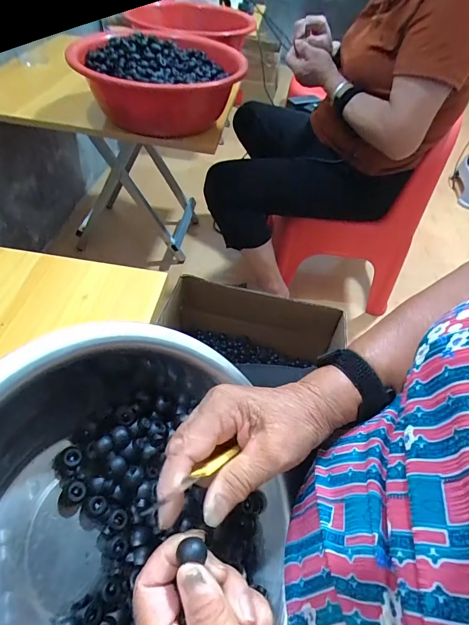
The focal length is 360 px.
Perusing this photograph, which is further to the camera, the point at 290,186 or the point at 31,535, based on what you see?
the point at 290,186

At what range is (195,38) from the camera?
0.773 metres

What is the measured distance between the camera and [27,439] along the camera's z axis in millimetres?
284

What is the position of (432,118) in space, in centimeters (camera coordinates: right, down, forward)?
(37.5, -36.6, 67.9)

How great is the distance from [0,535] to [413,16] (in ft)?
2.989

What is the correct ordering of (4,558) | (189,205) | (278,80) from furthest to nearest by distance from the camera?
(278,80)
(189,205)
(4,558)

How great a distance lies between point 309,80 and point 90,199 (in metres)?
0.948

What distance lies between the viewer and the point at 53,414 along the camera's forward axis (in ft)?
0.988

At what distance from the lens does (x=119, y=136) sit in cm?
73.3

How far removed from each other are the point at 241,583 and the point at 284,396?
0.118 meters

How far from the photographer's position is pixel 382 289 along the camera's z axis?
1.095 m

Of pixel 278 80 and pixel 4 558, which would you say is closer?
pixel 4 558

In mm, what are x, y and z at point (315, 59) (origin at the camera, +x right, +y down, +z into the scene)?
(164, -509, 723)

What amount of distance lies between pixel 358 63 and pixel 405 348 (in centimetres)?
63.0

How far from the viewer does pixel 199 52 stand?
0.759m

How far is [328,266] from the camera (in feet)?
4.195

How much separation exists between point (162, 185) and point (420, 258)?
1.028 m

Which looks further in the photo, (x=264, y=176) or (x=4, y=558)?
(x=264, y=176)

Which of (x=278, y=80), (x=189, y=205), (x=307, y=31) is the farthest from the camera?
(x=278, y=80)

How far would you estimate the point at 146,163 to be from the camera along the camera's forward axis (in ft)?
4.288

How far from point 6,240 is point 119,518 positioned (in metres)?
0.941

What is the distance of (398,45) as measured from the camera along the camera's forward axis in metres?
0.660

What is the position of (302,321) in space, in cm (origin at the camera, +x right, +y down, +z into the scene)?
(14.7, 1.9, 77.8)
